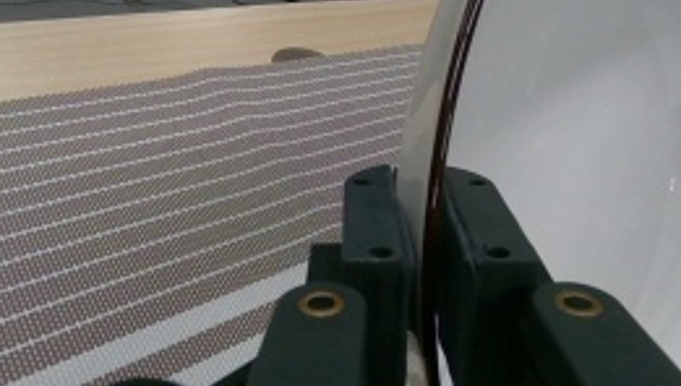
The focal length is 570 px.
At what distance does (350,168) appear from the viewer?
326mm

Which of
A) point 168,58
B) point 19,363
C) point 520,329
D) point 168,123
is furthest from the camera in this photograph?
point 168,58

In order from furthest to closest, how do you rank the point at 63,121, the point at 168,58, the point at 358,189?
the point at 168,58 > the point at 63,121 > the point at 358,189

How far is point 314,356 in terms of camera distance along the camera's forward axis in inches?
2.43

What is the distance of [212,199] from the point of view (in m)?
0.281

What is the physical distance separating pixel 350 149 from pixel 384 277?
10.43 inches

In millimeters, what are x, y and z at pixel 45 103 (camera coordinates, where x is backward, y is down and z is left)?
(-298, -47, 153)

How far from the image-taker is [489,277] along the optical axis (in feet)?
0.243

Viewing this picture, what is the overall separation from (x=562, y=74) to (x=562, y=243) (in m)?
0.052

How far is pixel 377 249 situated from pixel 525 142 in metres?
0.087

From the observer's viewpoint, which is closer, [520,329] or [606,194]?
[520,329]

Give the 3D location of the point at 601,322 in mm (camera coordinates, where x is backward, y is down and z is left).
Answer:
(-65, 15, -31)

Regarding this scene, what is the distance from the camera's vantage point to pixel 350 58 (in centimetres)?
41.6

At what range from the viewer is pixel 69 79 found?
317 millimetres

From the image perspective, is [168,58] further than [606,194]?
Yes

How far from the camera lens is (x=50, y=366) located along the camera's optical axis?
20.5 cm

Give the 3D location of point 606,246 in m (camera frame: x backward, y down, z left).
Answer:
(-0.181, 0.018, -0.087)

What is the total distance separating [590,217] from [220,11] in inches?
12.84

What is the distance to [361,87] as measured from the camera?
39.2cm

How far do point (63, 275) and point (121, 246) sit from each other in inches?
0.99

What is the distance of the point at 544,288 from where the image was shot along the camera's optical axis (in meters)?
0.072

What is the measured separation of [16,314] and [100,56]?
18.0cm

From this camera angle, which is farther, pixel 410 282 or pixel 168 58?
pixel 168 58
